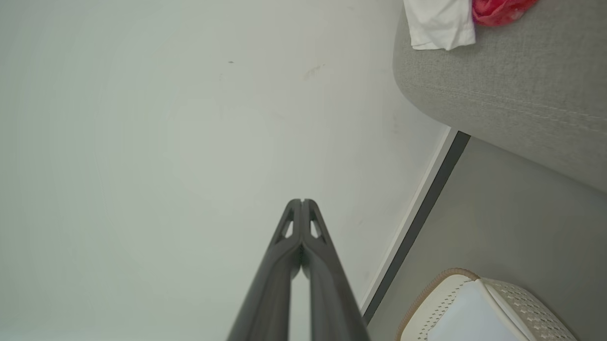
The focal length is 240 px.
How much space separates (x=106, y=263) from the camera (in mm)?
653

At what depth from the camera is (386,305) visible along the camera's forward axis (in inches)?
31.34

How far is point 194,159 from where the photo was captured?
0.568 metres

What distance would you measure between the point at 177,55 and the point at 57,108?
284mm

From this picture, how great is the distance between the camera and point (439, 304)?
46.7 centimetres

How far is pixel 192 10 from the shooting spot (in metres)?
0.459

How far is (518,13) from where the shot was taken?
16.8cm

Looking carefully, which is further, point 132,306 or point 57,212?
point 132,306

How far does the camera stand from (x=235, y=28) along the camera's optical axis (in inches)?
18.79

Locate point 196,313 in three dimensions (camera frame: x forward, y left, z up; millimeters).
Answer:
(772, 371, -490)

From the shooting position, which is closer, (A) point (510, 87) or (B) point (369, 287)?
(A) point (510, 87)

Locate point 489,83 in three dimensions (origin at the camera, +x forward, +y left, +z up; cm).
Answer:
(20.7, -16.1, 7.6)

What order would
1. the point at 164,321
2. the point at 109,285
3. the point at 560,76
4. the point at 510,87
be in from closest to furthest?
the point at 560,76 < the point at 510,87 < the point at 109,285 < the point at 164,321

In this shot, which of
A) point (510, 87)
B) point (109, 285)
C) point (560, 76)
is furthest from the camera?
point (109, 285)

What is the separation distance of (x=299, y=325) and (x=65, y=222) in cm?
78.1

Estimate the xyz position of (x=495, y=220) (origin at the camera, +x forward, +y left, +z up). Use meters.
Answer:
(0.502, -0.417, -0.107)

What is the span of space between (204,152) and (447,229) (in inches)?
25.65

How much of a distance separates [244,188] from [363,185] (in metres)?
0.313

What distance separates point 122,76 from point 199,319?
767 mm

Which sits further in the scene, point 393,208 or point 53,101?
point 393,208

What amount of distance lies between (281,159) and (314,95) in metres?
0.166

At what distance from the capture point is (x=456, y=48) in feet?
0.785

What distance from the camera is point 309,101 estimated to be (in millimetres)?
543
